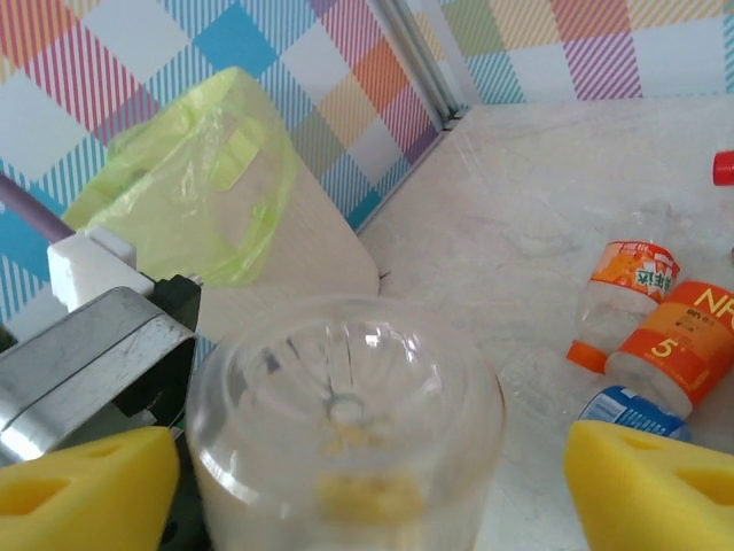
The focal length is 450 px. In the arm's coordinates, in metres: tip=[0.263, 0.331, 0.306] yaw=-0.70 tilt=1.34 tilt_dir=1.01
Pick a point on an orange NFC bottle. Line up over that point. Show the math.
Orange NFC bottle: at (677, 356)
Where the gripper would land: below the image
Gap right in the image ≈ 0.099 m
Gap up in the image ≈ 0.136 m
Image right, in the arm's axes = (cos(yaw), sin(yaw)) = (cos(-0.70), sin(-0.70)) = (0.765, -0.644)
Image up, in the arm's axes = (-sin(yaw), cos(yaw)) = (0.644, 0.765)
Move = gap right × image right + gap up × image up = 0.099 × (0.765, -0.644) + 0.136 × (0.644, 0.765) = (0.163, 0.040) m
Goal = tip + move = (0.263, 0.331) + (0.163, 0.040) = (0.426, 0.371) m
Length of the move = √(0.163² + 0.040²) = 0.168 m
Lined up already (within 0.02 m)? 0.168 ≥ 0.02, so no
